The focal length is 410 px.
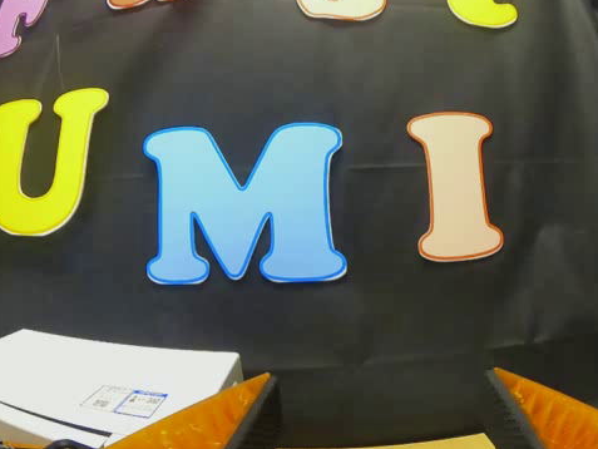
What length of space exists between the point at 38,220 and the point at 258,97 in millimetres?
461

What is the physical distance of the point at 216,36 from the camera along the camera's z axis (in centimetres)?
63.8

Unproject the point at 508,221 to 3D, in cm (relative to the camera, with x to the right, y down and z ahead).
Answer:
(36.2, -0.4, 63.1)

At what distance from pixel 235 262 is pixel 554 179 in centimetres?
59.0

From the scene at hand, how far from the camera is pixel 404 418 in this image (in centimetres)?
61.2

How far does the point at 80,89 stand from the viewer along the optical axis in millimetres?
622

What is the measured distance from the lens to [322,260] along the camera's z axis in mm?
630

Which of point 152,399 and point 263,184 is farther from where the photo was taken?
point 263,184

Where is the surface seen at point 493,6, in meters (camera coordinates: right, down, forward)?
(0.381, -0.519, 0.648)

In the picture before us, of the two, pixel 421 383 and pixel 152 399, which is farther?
pixel 421 383

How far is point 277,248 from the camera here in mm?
630

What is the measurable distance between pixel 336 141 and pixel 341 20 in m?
0.269

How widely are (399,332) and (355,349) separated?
7.8 cm

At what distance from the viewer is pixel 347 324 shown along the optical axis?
2.050 feet

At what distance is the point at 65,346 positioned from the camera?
0.502m

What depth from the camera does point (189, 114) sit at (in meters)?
0.633

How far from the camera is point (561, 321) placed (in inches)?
23.70

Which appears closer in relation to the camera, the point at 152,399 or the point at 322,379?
the point at 152,399

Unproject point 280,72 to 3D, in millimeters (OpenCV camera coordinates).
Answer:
(-41, -291, 640)

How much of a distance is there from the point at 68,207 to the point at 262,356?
0.431 meters
